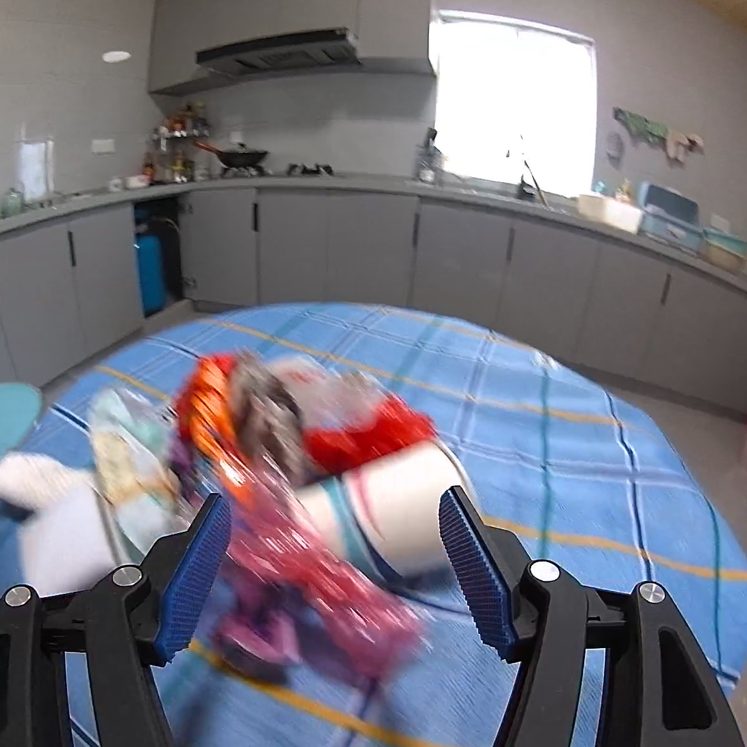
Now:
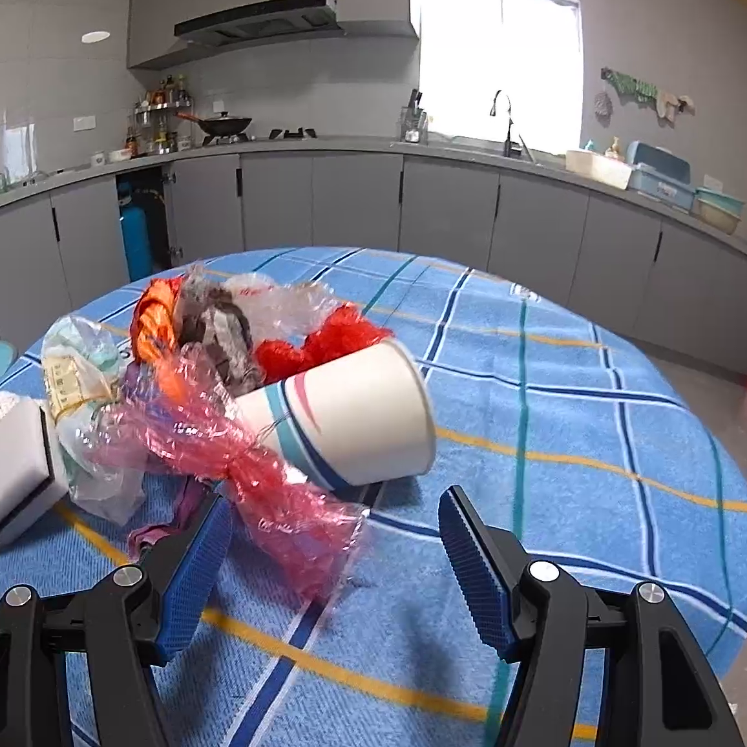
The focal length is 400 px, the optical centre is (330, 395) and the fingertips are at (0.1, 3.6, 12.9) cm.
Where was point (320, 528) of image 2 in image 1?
[374, 612]
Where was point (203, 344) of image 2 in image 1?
[261, 438]
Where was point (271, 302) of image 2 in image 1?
[322, 393]
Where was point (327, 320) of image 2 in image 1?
[376, 413]
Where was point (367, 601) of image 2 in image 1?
[415, 677]
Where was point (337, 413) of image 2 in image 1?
[392, 512]
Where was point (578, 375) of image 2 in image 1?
[596, 453]
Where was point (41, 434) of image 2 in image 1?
[102, 522]
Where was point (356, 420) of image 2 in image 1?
[408, 517]
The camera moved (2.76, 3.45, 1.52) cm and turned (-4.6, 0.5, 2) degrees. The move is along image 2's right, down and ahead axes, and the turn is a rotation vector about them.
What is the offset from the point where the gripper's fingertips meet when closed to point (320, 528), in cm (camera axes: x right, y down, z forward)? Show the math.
In image 1: (374, 612)
Lens distortion: too large to triangulate
Depth by eye ≈ 12.3 cm
Right of the camera = (x - centre x) × depth / focal length = (320 - 330) × 12.3 / 400 = -0.3 cm
Down from the camera = (y - centre y) × depth / focal length = (528 - 395) × 12.3 / 400 = 4.1 cm
From the fingertips = (right, down, depth) - fingertips = (-0.3, 4.1, 12.3) - (0.1, 3.6, 12.9) = (-0.4, 0.5, -0.6) cm
Would closing now pinch that exact spot? yes
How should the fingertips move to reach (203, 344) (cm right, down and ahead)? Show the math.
In image 1: (261, 438)
Lens distortion: small
With the camera's turn undone = (261, 438) rotated by (4.6, -0.5, -2) degrees = (259, 408)
Parallax in y = 408 - 344 = 64 px
Pixels from centre = 408 - 395 = 13 px
Depth = (focal length × move down - pixels from centre × move ahead) / parallax = (400 × 3.45 - 13 × 1.52) / 64 = (1380 - 19.76) / 64 = 1360.24 / 64 = 21.3 cm
Right of the camera ≈ -7.0 cm
Down from the camera ≈ -2.8 cm
From the fingertips = (right, down, depth) - fingertips = (-7.0, -2.8, 21.3) - (0.1, 3.6, 12.9) = (-7.1, -6.4, 8.4) cm
Would closing now pinch that exact spot? no
